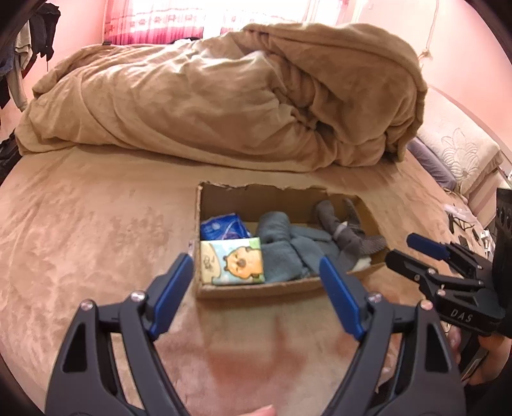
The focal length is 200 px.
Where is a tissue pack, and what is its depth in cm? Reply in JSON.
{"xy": [231, 262], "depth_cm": 18.8}
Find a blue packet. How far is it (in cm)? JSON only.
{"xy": [223, 226], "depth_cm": 24.1}
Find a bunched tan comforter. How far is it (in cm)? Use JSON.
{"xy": [223, 102], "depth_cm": 29.7}
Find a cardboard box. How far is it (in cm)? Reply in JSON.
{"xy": [256, 291], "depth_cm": 17.5}
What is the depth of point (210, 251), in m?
0.192
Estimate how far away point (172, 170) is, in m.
0.336
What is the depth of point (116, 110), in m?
0.283
